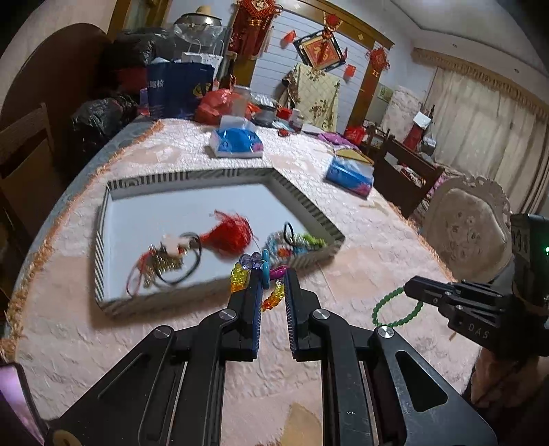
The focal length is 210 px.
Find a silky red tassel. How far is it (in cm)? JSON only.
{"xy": [231, 236], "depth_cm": 27.2}
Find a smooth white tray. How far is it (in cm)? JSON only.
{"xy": [143, 208], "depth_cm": 29.3}
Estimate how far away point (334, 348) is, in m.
0.060
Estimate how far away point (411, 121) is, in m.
2.683
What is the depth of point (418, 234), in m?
0.463
